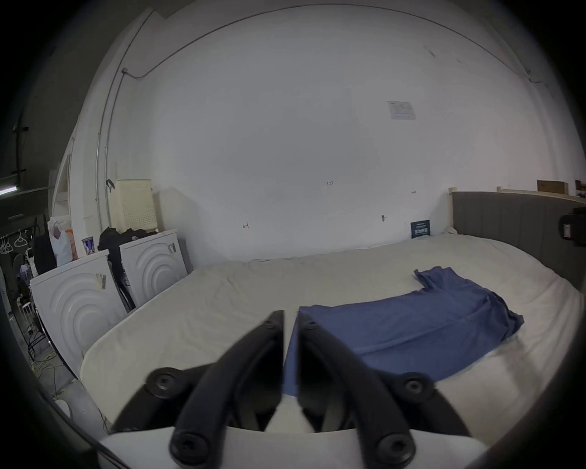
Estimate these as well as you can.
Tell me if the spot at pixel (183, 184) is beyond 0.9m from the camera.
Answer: Yes.
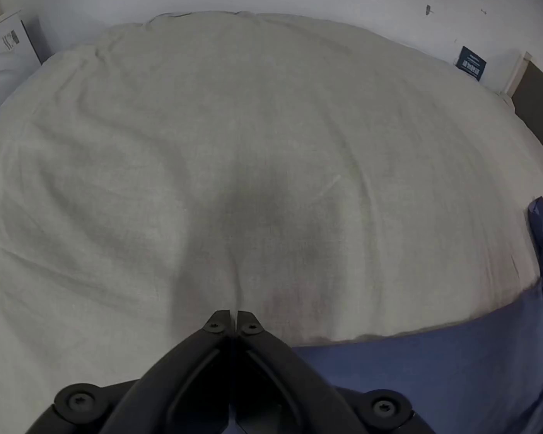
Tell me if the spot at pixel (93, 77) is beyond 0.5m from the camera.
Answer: No.
